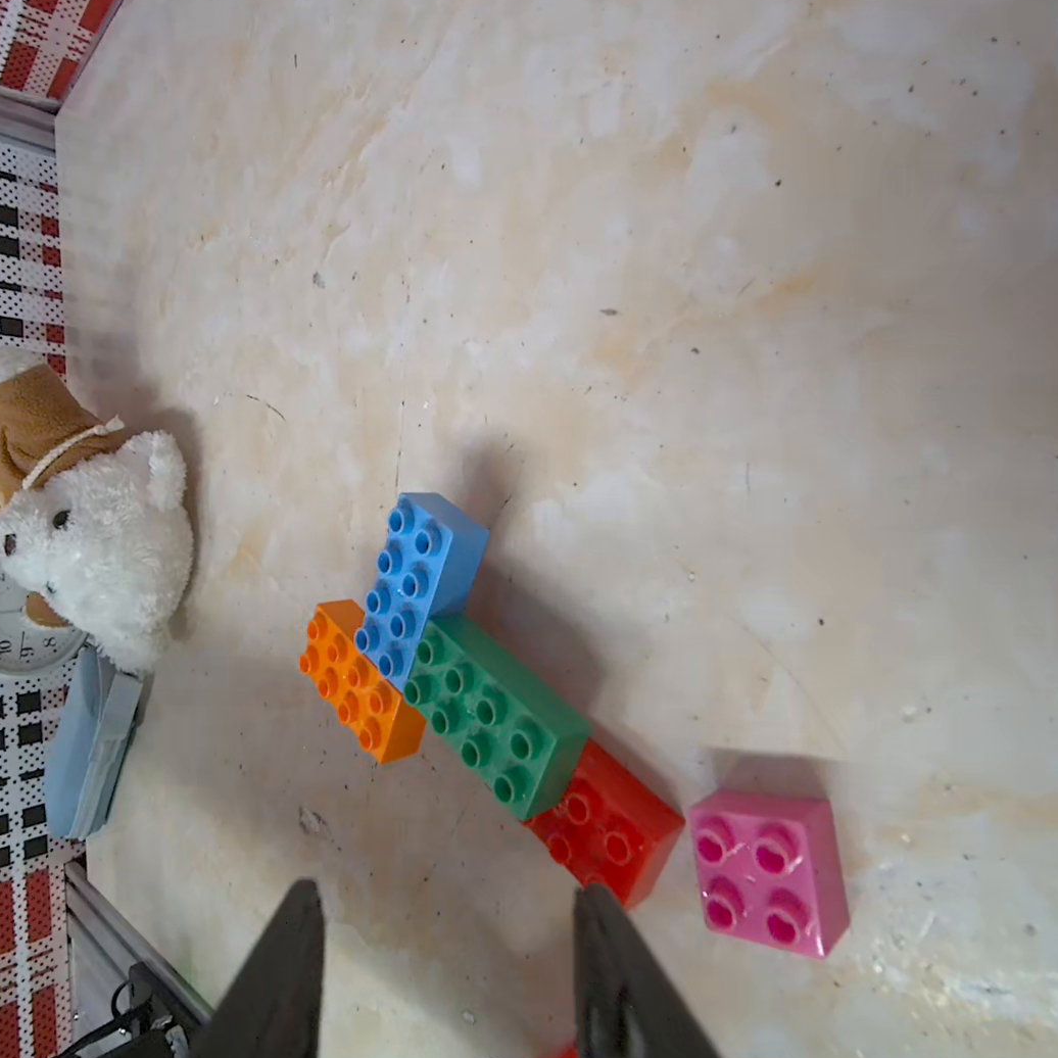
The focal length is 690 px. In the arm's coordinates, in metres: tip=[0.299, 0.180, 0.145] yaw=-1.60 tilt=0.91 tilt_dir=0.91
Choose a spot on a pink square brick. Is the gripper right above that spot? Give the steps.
Pink square brick: pixel (762, 839)
Where the gripper would land: (799, 744)
Offset right in the picture ≈ -0.001 m
Offset up in the picture ≈ -0.019 m
Picture right, in the arm's axes = (cos(yaw), sin(yaw)) = (cos(-1.60), sin(-1.60)) = (-0.029, -1.000)
Picture up, in the arm's axes = (-sin(yaw), cos(yaw)) = (1.000, -0.029)
Move = offset right × picture right + offset up × picture up = -0.001 × (-0.029, -1.000) + (-0.019) × (1.000, -0.029) = (-0.019, 0.002) m
New position = tip + move = (0.299, 0.180) + (-0.019, 0.002) = (0.280, 0.182) m
Distance to move = √((-0.019)² + 0.002²) = 0.019 m
Lined up (within 0.02 m)? 0.019 < 0.02, so yes
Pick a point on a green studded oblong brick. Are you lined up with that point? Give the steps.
Green studded oblong brick: pixel (517, 733)
Where the gripper would land: (799, 744)
Offset right in the picture ≈ -0.069 m
Offset up in the picture ≈ -0.003 m
Picture right, in the arm's axes = (cos(yaw), sin(yaw)) = (cos(-1.60), sin(-1.60)) = (-0.029, -1.000)
Picture up, in the arm's axes = (-sin(yaw), cos(yaw)) = (1.000, -0.029)
Move = offset right × picture right + offset up × picture up = -0.069 × (-0.029, -1.000) + (-0.003) × (1.000, -0.029) = (-0.001, 0.069) m
New position = tip + move = (0.299, 0.180) + (-0.001, 0.069) = (0.298, 0.249) m
Distance to move = √((-0.001)² + 0.069²) = 0.069 m
Lined up (within 0.02 m)? 0.069 ≥ 0.02, so no
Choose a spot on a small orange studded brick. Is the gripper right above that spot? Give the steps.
Small orange studded brick: pixel (374, 712)
Where the gripper would land: (799, 744)
Offset right in the picture ≈ -0.143 m
Offset up in the picture ≈ -0.009 m, after correcting for the viewing angle (in raw pixels, the point is above the landing spot)
Picture right, in the arm's axes = (cos(yaw), sin(yaw)) = (cos(-1.60), sin(-1.60)) = (-0.029, -1.000)
Picture up, in the arm's axes = (-sin(yaw), cos(yaw)) = (1.000, -0.029)
Move = offset right × picture right + offset up × picture up = -0.143 × (-0.029, -1.000) + (-0.009) × (1.000, -0.029) = (-0.005, 0.143) m
New position = tip + move = (0.299, 0.180) + (-0.005, 0.143) = (0.294, 0.323) m
Distance to move = √((-0.005)² + 0.143²) = 0.143 m
Lined up (within 0.02 m)? 0.143 ≥ 0.02, so no
